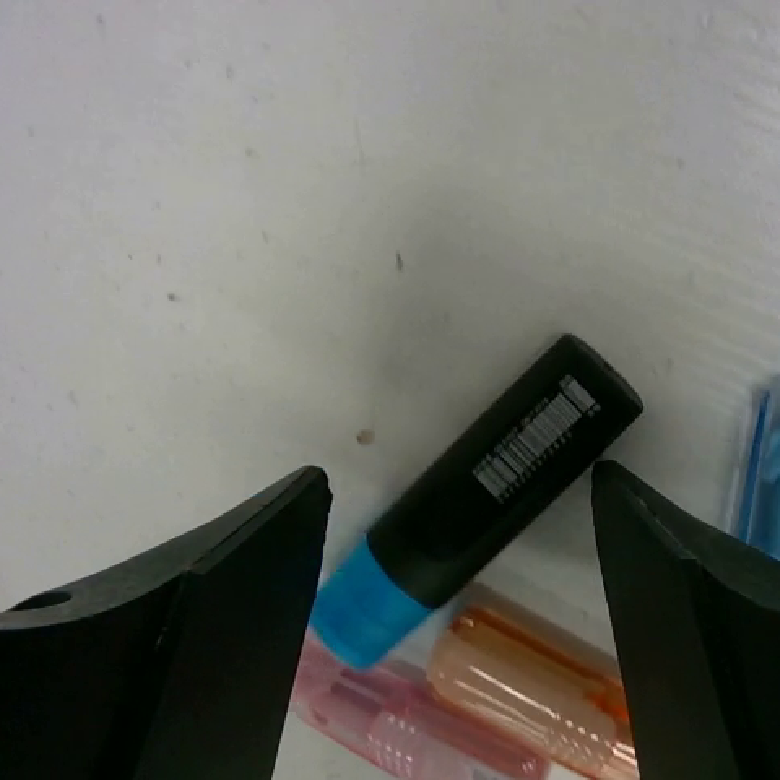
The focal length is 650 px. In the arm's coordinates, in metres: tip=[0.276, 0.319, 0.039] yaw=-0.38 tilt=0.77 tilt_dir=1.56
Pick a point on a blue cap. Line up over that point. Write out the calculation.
Blue cap: pixel (368, 608)
Going straight down, the gripper lands at: (460, 477)
Gap right in the picture ≈ -0.022 m
Gap up in the picture ≈ -0.032 m
Picture right, in the arm's axes = (cos(yaw), sin(yaw)) = (cos(-0.38), sin(-0.38)) = (0.929, -0.371)
Picture up, in the arm's axes = (-sin(yaw), cos(yaw)) = (0.371, 0.929)
Move = gap right * picture right + gap up * picture up = -0.022 * (0.929, -0.371) + (-0.032) * (0.371, 0.929) = (-0.032, -0.022) m
New position = tip + move = (0.276, 0.319) + (-0.032, -0.022) = (0.244, 0.297) m
Length of the move = sqrt((-0.032)^2 + (-0.022)^2) = 0.039 m
Lined up to begin with (within 0.02 m)? 0.039 >= 0.02, so no
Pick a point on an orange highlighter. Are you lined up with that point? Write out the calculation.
Orange highlighter: pixel (537, 691)
Going straight down, the gripper lands at: (460, 477)
Gap right in the picture ≈ 0.017 m
Gap up in the picture ≈ -0.053 m
Picture right, in the arm's axes = (cos(yaw), sin(yaw)) = (cos(-0.38), sin(-0.38)) = (0.929, -0.371)
Picture up, in the arm's axes = (-sin(yaw), cos(yaw)) = (0.371, 0.929)
Move = gap right * picture right + gap up * picture up = 0.017 * (0.929, -0.371) + (-0.053) * (0.371, 0.929) = (-0.004, -0.056) m
New position = tip + move = (0.276, 0.319) + (-0.004, -0.056) = (0.272, 0.263) m
Length of the move = sqrt((-0.004)^2 + (-0.056)^2) = 0.056 m
Lined up (within 0.02 m)? 0.056 >= 0.02, so no
